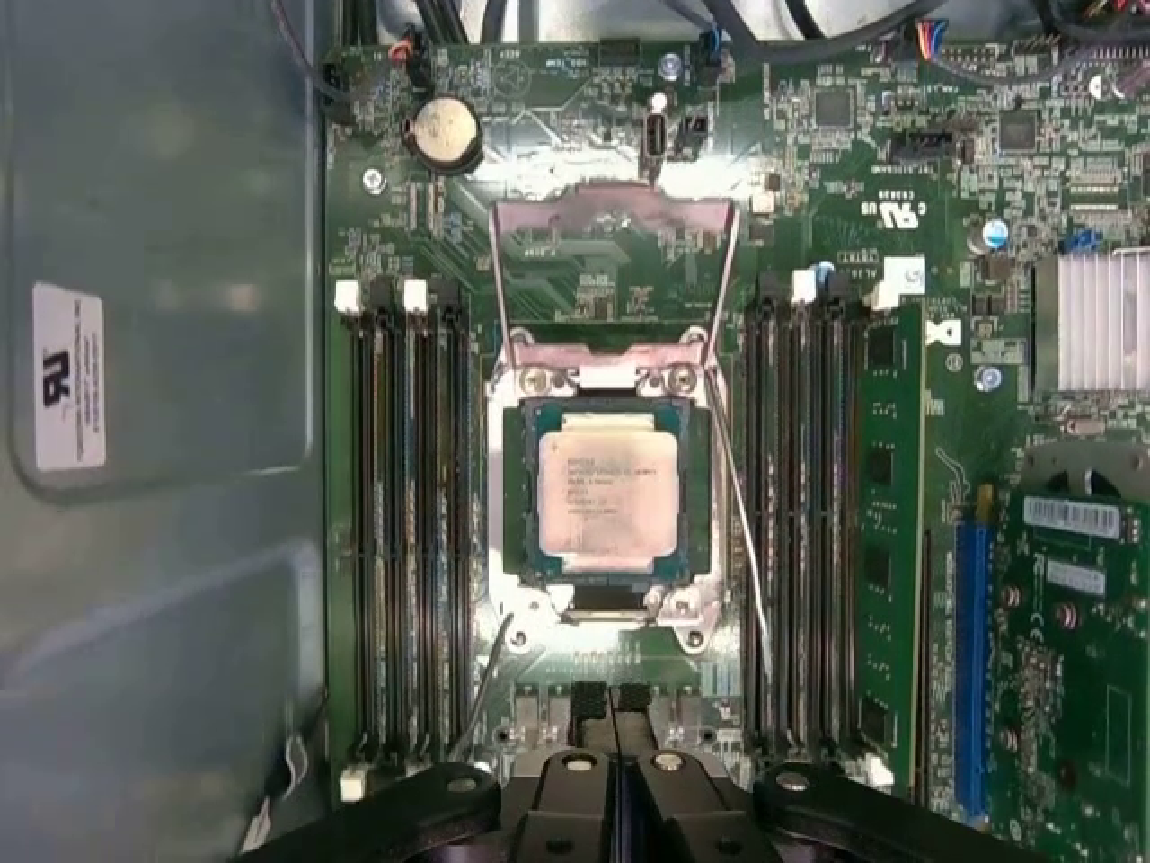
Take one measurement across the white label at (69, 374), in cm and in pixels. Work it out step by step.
True size ≈ 3.0 cm
Edges: (69, 290), (69, 468)
Apparent size = 468 − 290 = 178 px
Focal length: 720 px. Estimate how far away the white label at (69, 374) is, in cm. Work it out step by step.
Distance from the camera = focal length × true size / apparent size = 720 × 3.0 / 178 = 12.1 cm
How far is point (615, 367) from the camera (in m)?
0.221
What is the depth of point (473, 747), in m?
0.228
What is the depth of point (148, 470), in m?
0.141
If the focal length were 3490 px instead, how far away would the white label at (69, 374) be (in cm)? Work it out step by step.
Distance from the camera = focal length × true size / apparent size = 3490 × 3.0 / 178 = 58.8 cm
